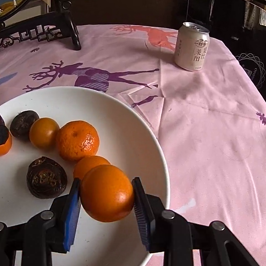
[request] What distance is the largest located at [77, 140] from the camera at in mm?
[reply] 163 mm
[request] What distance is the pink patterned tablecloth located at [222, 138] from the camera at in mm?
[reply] 193 mm
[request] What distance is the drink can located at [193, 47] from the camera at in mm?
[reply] 249 mm
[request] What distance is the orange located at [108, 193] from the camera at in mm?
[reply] 97 mm
